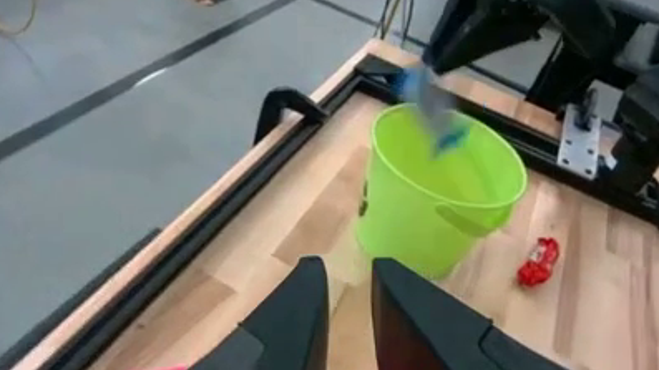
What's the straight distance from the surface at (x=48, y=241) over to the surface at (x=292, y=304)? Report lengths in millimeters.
1569 millimeters
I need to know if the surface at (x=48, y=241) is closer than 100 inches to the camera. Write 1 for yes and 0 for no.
1
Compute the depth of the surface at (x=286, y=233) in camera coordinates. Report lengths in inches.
20.7 inches
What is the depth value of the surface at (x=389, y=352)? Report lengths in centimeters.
9.2 centimeters
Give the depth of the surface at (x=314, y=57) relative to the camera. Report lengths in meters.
2.588 meters
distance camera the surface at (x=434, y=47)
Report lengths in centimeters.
43.8 centimeters
